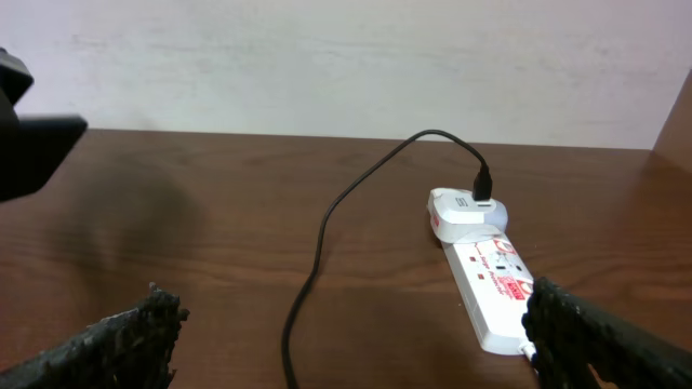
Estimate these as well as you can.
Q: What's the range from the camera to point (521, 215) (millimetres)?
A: I'd estimate 429 millimetres.
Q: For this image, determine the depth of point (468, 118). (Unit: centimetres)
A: I'd estimate 59.7 centimetres.
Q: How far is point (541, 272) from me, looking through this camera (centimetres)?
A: Maybe 34.5 centimetres.
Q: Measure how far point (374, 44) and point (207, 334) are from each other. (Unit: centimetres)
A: ~45.5 centimetres
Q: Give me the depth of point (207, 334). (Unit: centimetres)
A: The depth is 27.5 centimetres.
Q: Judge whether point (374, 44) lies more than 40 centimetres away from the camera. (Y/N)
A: Y
